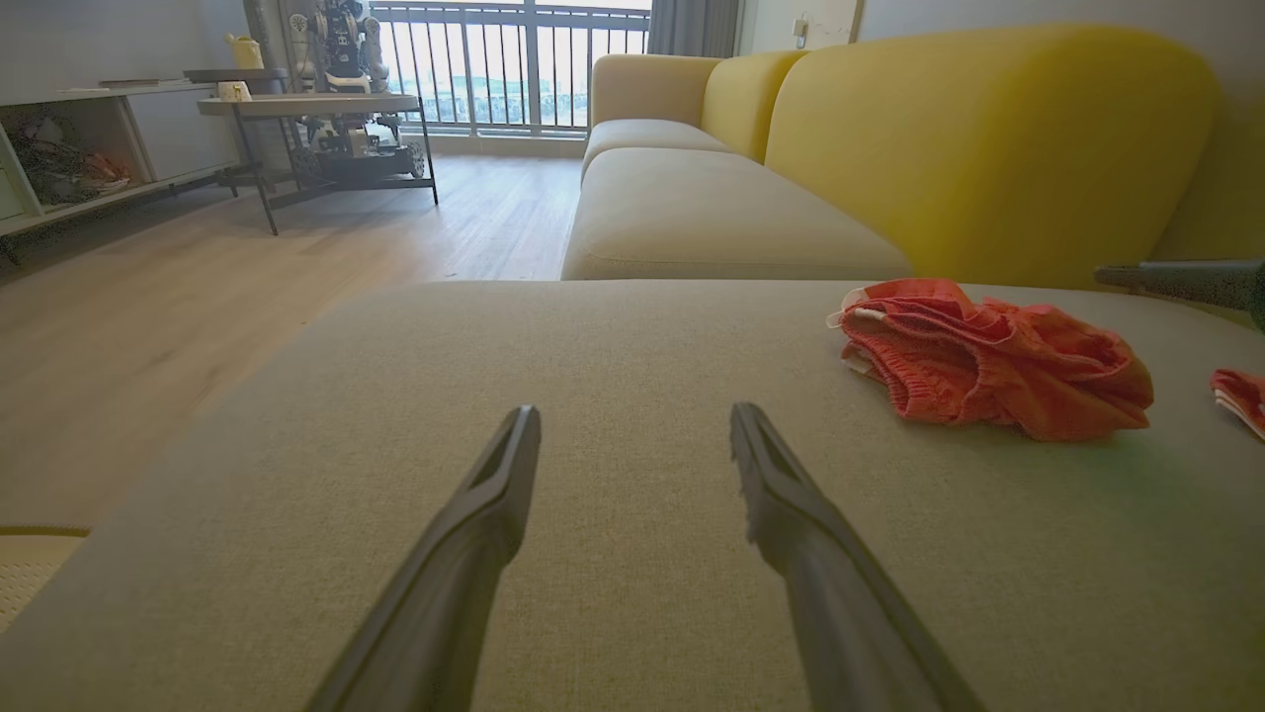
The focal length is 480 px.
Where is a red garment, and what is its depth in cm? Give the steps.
Pixel: (994, 362)
Edges: (982, 420), (1002, 301)
Size in the image = sqrt((1002 - 982)^2 + (420 - 301)^2) = 121 px
Real size: about 7.2 cm
Distance from the camera = focal length * real size / size in the image = 480 * 7.2 / 121 = 28.6 cm
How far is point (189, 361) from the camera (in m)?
1.097
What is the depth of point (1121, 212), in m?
0.664
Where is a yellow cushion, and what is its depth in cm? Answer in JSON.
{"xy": [744, 82], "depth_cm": 187.7}
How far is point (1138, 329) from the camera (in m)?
0.466
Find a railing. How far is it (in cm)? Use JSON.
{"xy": [494, 60], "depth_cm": 361.4}
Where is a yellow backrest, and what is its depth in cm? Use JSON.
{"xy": [1003, 141], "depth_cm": 66.1}
